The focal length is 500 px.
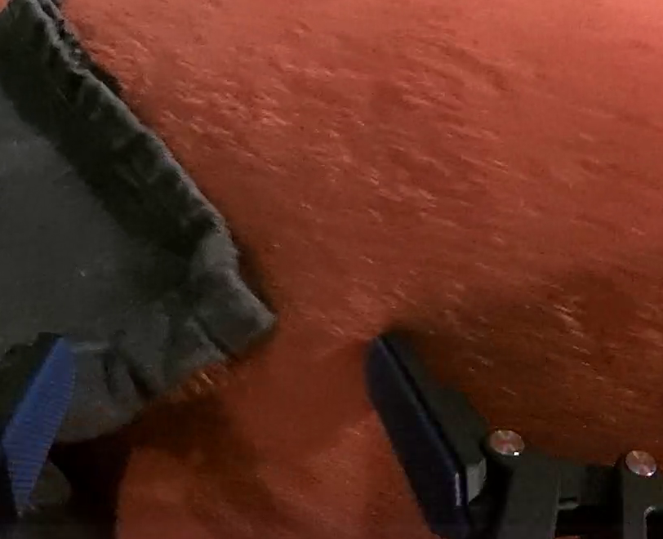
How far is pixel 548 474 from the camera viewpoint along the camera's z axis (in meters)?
0.08

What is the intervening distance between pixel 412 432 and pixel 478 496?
0.02 m

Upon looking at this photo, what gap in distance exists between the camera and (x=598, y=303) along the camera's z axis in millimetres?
93

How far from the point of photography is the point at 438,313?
0.363 ft

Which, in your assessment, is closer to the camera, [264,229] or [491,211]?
[491,211]

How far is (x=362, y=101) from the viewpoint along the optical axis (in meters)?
0.12

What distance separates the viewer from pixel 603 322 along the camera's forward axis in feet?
0.30

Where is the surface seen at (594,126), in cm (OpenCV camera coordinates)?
(5.9, -2.8, 9.6)

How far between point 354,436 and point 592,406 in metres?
0.06

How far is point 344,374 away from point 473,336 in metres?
0.03

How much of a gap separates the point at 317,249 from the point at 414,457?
58mm

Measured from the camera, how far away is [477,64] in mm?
109

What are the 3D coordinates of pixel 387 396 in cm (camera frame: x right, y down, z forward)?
(1.3, 2.7, 10.6)

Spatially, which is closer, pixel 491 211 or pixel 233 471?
pixel 491 211

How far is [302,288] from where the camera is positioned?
0.13m

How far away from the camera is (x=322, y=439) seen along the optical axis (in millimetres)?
127

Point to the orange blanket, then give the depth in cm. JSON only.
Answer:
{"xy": [466, 146], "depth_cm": 10.8}

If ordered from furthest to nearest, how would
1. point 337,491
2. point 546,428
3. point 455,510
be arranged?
point 337,491 → point 546,428 → point 455,510
